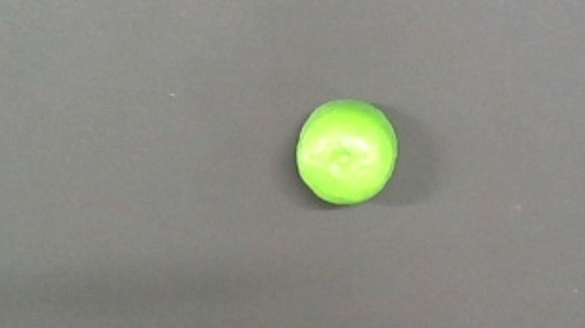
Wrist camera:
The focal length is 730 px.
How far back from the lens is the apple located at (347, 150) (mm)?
Maybe 520mm.

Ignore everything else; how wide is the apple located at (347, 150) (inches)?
Roughly 3.0in.

